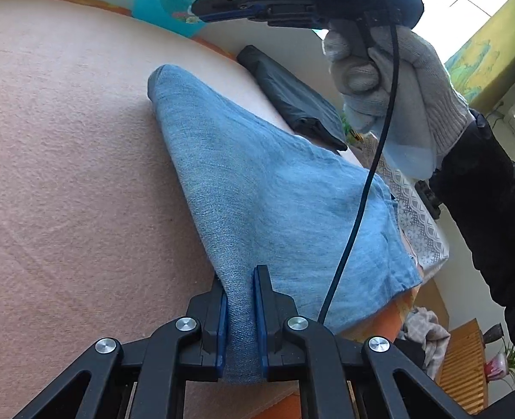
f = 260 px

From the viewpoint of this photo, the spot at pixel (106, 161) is 14 cm away.
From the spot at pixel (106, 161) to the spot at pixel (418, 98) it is 23 cm.
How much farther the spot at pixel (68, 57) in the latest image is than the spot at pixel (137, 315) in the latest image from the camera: 8 cm.
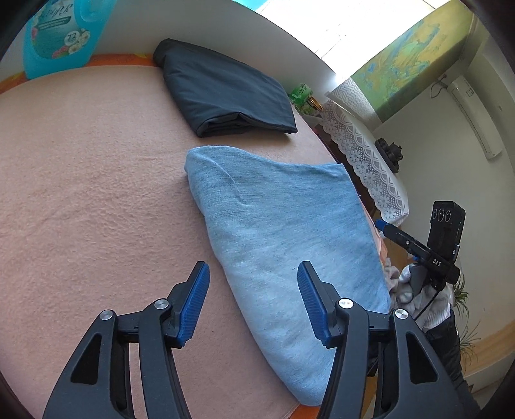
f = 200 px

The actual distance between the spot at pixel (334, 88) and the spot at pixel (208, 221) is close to 89 cm.
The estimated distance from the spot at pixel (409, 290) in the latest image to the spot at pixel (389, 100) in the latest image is 152 cm.
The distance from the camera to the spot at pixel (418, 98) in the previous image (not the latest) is 16 cm.
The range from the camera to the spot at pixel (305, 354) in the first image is 7 cm.
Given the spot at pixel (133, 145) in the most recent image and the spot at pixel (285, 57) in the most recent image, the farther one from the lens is the spot at pixel (285, 57) in the most recent image.
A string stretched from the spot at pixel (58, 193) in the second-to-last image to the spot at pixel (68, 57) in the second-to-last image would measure 18 cm.
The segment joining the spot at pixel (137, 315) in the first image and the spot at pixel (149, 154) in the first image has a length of 11 cm.
